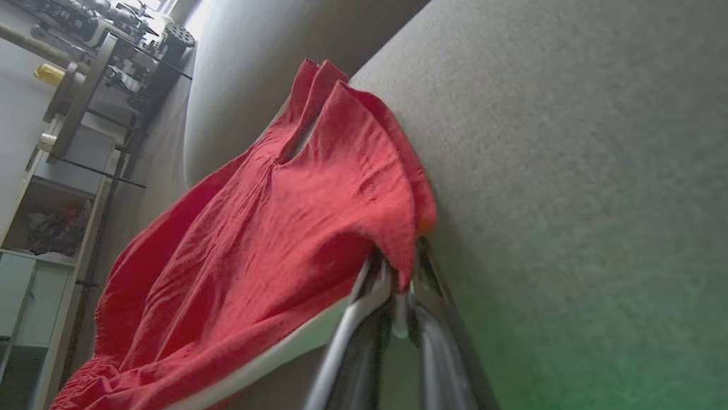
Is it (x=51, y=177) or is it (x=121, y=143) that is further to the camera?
(x=121, y=143)

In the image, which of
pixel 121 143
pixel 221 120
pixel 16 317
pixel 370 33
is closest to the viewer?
pixel 370 33

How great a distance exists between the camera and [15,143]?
7.448 ft

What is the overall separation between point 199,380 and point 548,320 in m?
0.17

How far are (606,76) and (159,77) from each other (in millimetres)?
2795

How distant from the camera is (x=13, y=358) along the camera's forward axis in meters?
1.71

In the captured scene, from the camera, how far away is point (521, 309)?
121 mm

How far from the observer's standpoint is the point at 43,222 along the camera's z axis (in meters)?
2.11

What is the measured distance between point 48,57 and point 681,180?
11.269 ft

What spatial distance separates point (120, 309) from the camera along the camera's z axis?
1.015 ft

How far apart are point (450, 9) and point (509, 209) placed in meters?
0.14

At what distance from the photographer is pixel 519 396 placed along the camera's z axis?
4.57 inches

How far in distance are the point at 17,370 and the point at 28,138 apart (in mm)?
1454

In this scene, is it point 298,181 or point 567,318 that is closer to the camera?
point 567,318

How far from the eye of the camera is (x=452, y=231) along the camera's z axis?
0.15 meters

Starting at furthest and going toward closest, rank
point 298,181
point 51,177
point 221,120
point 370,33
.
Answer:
point 51,177, point 221,120, point 370,33, point 298,181

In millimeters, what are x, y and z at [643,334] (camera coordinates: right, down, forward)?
(82, 38, 96)

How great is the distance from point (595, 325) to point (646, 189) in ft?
0.15

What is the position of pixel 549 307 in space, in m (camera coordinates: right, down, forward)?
(0.063, 0.035, 0.114)

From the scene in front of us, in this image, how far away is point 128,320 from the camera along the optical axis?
306 mm

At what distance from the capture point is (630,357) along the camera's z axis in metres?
0.10

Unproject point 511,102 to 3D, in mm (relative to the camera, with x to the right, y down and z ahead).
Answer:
(66, -46, 148)

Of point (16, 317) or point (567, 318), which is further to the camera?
point (16, 317)
